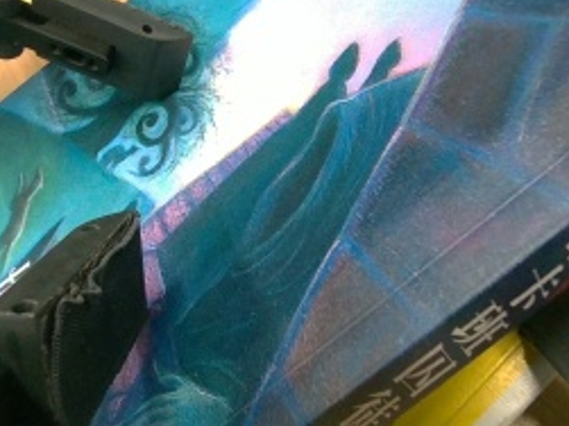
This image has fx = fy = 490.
How far is the spot at pixel [141, 359] from the spot at pixel [164, 87]? Give it in meters. -> 0.072m
How big is the depth gap between the spot at pixel [164, 87] and the spot at pixel [221, 372]? Give it in meters. -> 0.045m
Depth reading at the spot at pixel [493, 322]? Give it in meters. -> 0.070m
Depth ordering question: the spot at pixel [316, 395] in front of the spot at pixel [141, 359] relative to the camera? -> yes
how far is the spot at pixel [393, 300] from the spot at pixel [316, 395] in real life
Give it in meters. -> 0.018m
Compute the depth of the spot at pixel [393, 356] in camera coordinates. Give it in meters. -> 0.069m
